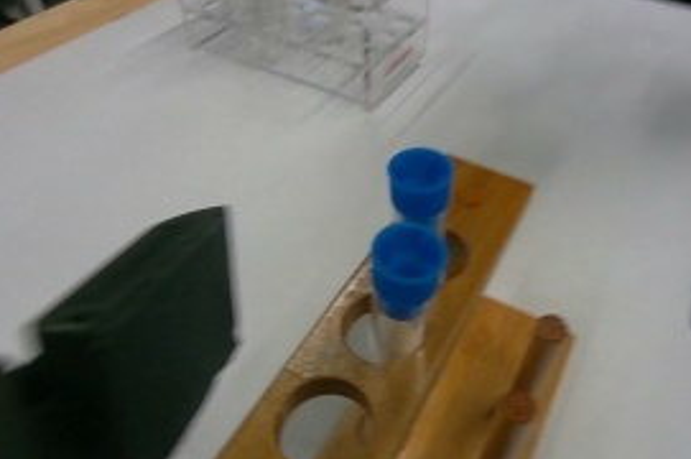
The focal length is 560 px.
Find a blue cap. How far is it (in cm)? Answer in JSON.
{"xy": [409, 253], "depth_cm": 12.2}
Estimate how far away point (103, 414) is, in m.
0.062
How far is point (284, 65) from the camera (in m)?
0.390
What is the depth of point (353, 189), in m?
0.309
